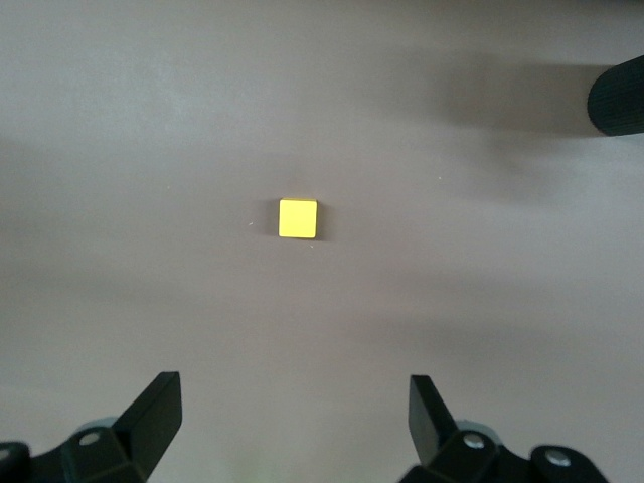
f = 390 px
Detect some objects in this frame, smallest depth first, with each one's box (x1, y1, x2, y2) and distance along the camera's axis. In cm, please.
1. black ribbed cylinder: [588, 56, 644, 136], 47.7 cm
2. yellow cube: [279, 198, 317, 238], 52.6 cm

